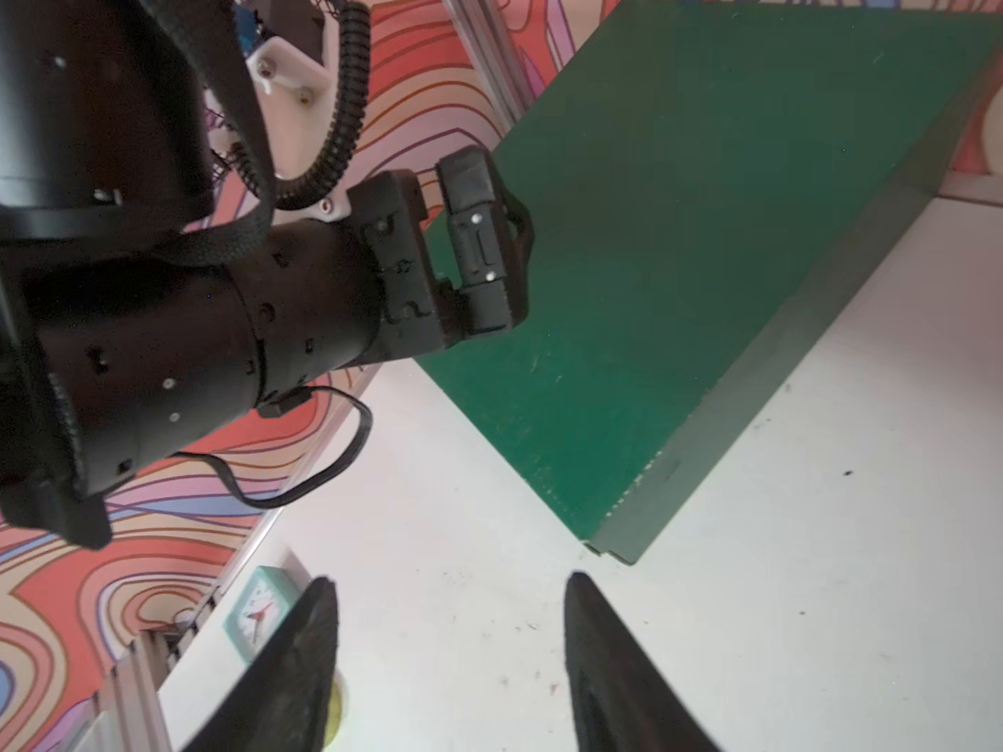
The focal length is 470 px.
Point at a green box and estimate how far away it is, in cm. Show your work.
Pixel: (712, 240)
Endpoints: (493, 445), (850, 7)
Size in pixels = √((850 − 493)² + (445 − 7)²) = 565 px
True size ≈ 34.3 cm
Distance from the camera = focal length × true size ÷ size in pixels = 470 × 34.3 ÷ 565 = 28.5 cm
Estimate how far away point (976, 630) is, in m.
0.235
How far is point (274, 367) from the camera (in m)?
0.162
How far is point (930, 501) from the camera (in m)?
0.263
